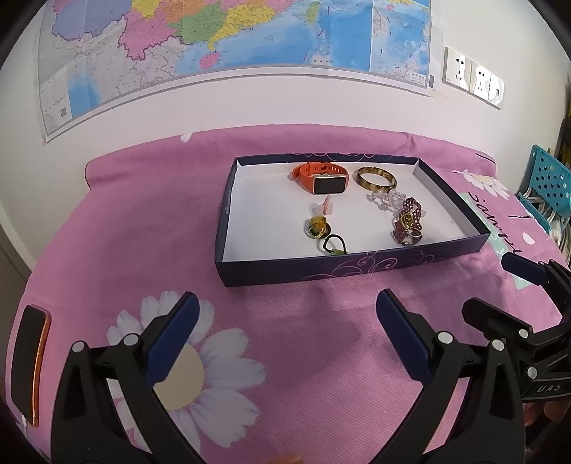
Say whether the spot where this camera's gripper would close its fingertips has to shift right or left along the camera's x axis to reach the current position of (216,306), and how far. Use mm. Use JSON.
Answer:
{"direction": "left", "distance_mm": 56}

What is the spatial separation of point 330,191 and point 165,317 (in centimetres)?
23.2

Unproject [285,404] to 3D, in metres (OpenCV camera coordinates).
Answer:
(-0.001, 0.110, 0.107)

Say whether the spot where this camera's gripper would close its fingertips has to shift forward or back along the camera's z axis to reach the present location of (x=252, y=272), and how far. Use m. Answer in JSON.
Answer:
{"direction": "forward", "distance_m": 0.032}

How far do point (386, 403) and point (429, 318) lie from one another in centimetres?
8.2

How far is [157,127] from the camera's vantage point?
333mm

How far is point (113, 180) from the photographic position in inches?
13.41

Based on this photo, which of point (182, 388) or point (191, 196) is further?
point (191, 196)

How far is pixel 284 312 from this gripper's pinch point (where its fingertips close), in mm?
39

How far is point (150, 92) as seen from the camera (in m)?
0.284

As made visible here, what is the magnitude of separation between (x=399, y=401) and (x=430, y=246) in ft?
0.435

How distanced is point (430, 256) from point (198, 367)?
21.9 cm

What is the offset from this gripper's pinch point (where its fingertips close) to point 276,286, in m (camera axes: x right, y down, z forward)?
(-0.008, 0.011, 0.045)

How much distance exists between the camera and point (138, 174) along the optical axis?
0.347m

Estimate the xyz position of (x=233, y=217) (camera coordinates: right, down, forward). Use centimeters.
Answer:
(-5.8, -1.4, 23.5)

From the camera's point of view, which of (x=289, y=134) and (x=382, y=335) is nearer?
(x=382, y=335)

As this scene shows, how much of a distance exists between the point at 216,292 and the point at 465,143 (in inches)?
24.41

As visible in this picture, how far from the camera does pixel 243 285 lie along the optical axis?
0.175 m

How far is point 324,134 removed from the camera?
0.362 meters

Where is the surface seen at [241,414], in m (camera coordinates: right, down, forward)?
(-0.029, 0.116, 0.100)

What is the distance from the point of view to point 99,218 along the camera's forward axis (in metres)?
0.242

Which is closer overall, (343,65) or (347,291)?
(347,291)

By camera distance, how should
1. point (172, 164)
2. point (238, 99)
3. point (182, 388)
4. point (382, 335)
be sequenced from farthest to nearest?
1. point (172, 164)
2. point (238, 99)
3. point (382, 335)
4. point (182, 388)

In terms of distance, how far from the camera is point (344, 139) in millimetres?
368

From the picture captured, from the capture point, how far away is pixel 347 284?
17.6 cm

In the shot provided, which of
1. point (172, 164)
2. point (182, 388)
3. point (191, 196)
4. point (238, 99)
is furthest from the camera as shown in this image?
point (172, 164)

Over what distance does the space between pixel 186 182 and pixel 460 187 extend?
1.545ft
